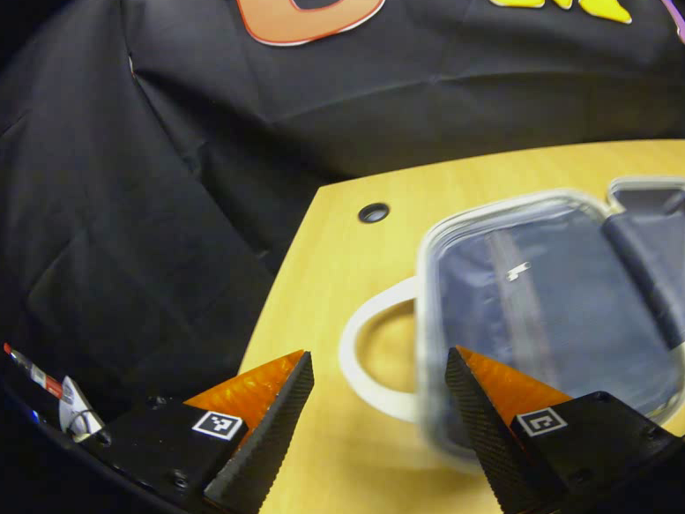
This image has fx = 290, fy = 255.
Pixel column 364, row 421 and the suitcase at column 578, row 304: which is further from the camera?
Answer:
pixel column 364, row 421
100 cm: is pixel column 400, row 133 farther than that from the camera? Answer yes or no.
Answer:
no
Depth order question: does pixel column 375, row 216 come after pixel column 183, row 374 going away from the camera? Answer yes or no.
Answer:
no
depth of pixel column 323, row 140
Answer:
roughly 49.3 cm
